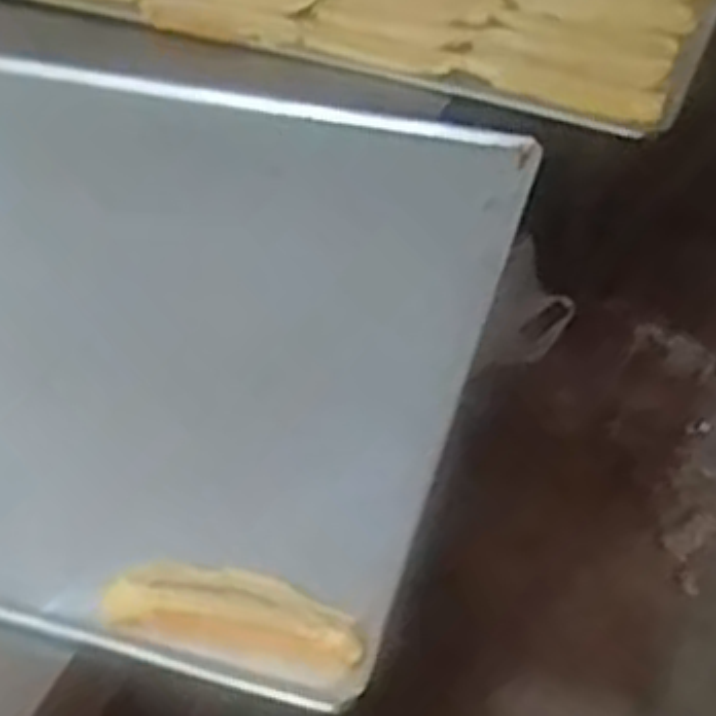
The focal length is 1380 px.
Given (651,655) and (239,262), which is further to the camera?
(651,655)

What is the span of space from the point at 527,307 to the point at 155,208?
103.1 cm

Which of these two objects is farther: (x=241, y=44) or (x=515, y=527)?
(x=515, y=527)

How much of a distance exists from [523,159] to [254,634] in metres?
0.307

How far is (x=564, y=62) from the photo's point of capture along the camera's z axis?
729 mm

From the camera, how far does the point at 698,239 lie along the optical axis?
2.101 meters

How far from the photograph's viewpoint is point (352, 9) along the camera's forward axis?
74.9cm

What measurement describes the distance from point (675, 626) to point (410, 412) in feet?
2.733

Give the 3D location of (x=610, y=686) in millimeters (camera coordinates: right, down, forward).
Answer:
(250, 326, 1399)

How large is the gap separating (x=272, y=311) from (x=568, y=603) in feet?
2.632

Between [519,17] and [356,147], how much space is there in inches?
5.71

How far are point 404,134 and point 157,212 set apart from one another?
0.143 metres

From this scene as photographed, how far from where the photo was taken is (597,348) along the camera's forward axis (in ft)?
5.254

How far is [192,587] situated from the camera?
44.8 cm

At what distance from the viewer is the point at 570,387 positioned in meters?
1.563

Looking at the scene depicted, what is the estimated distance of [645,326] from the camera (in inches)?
65.58

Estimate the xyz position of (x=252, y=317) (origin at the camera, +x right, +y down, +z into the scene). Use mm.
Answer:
(-56, -21, 730)

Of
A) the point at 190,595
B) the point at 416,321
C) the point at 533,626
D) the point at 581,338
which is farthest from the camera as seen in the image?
the point at 581,338

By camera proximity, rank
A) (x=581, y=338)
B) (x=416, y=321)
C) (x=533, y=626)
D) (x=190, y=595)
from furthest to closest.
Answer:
1. (x=581, y=338)
2. (x=533, y=626)
3. (x=416, y=321)
4. (x=190, y=595)

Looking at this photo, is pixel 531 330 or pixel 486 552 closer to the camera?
pixel 486 552

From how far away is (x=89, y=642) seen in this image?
0.446m

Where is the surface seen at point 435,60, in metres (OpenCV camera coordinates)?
(0.040, -0.154, 0.714)

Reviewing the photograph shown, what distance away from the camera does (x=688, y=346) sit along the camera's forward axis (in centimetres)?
164.3
